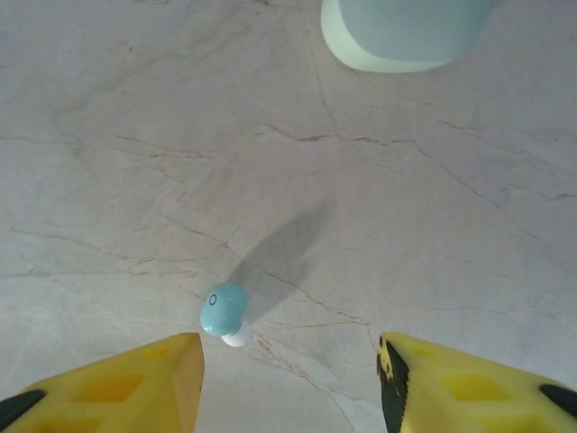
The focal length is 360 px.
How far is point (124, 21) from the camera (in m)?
0.12
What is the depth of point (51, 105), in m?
0.12
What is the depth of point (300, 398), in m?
0.17
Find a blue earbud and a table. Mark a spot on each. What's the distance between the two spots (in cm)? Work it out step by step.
Blue earbud: pixel (224, 311), depth ≈ 13.4 cm
Table: pixel (433, 226), depth ≈ 16.6 cm
Offset in the image plane ≈ 9.8 cm
Depth offset = 16.6 - 13.4 = 3.2 cm
Distance = √(offset in the image plane² + depth offset²) = √(9.8² + 3.2²) = 10.3 cm
